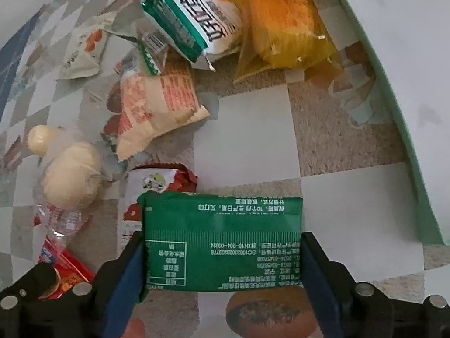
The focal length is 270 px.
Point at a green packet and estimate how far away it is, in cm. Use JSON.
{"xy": [206, 243], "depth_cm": 10.6}
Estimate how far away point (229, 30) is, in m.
0.150
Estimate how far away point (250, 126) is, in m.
0.165
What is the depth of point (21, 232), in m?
0.241
